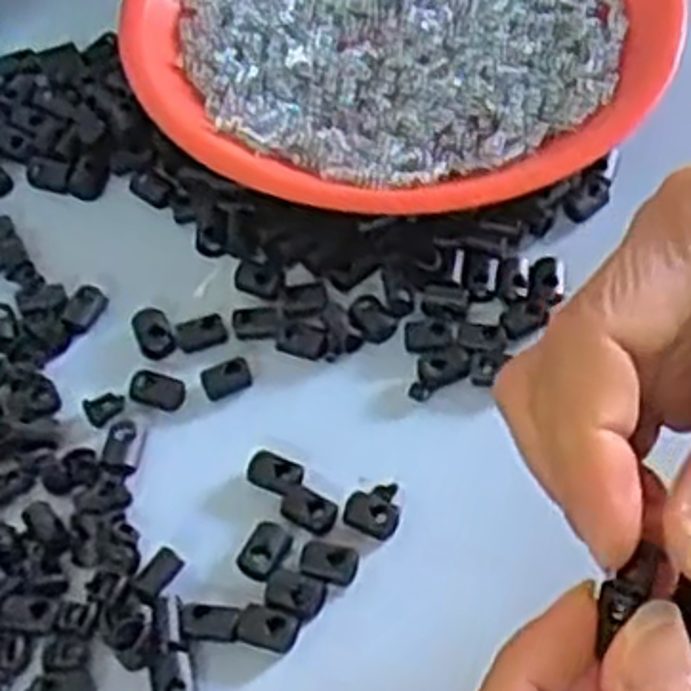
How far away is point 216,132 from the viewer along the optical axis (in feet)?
1.370

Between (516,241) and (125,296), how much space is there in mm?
127

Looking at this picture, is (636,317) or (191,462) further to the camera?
(191,462)

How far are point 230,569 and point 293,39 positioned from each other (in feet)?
0.658

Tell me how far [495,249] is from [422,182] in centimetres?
3.4

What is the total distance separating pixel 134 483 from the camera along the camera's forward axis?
1.199ft

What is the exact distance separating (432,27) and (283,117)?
0.228 feet

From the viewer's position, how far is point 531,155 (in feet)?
1.356

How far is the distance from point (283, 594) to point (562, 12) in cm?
23.7

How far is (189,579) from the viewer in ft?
1.126

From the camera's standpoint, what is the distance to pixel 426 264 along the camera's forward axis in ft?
1.306

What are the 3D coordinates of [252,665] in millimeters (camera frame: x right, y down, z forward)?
(-24, 84, 330)

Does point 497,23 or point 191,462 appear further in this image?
point 497,23

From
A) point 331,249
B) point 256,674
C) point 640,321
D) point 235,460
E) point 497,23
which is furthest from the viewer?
point 497,23

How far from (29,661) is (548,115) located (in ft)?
0.783

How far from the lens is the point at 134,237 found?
0.420 m

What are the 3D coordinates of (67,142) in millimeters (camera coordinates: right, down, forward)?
(-95, -70, 439)

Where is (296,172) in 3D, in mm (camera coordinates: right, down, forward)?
(-16, -57, 410)

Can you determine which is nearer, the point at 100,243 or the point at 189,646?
the point at 189,646

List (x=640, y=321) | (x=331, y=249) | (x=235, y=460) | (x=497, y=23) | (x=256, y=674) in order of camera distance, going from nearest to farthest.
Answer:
(x=640, y=321) → (x=256, y=674) → (x=235, y=460) → (x=331, y=249) → (x=497, y=23)

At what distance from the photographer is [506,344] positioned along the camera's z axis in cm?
38.1

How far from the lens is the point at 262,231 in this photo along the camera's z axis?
41.0cm

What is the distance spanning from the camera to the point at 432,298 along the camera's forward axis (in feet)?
1.282
